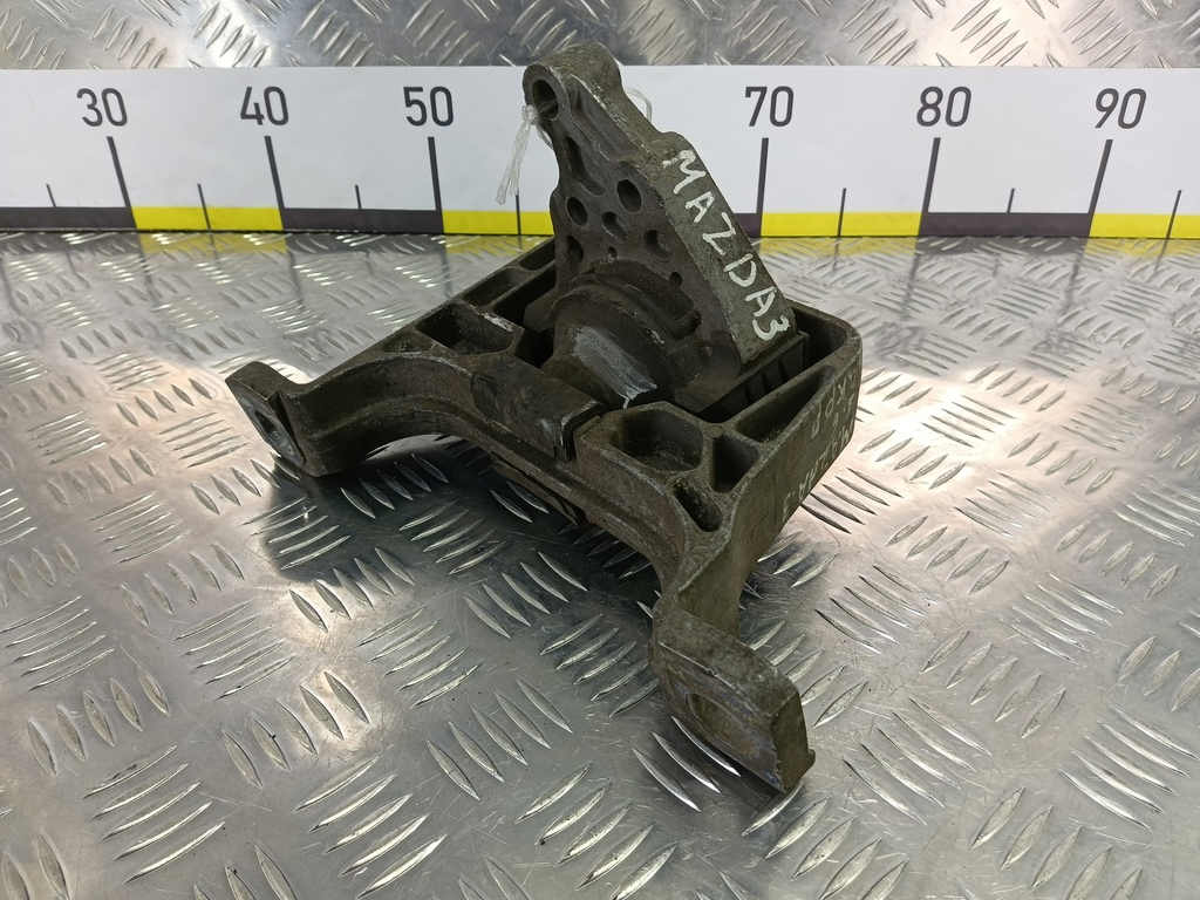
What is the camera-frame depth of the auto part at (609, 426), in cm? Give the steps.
Edge pixels: (374, 345), (811, 767)
Actual size across the view ≈ 20.7 cm
Apparent size = sqrt((811 - 374)^2 + (767 - 345)^2) = 607 px
Focal length ≈ 800 px
Depth = focal length * actual size / apparent size = 800 * 20.7 / 607 = 27.3 cm
